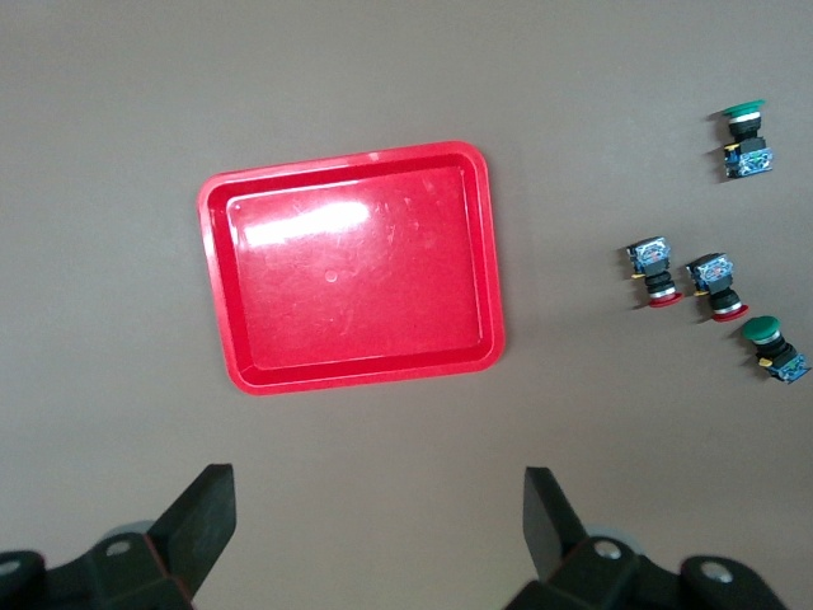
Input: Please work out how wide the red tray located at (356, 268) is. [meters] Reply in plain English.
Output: Close to 0.334 m.
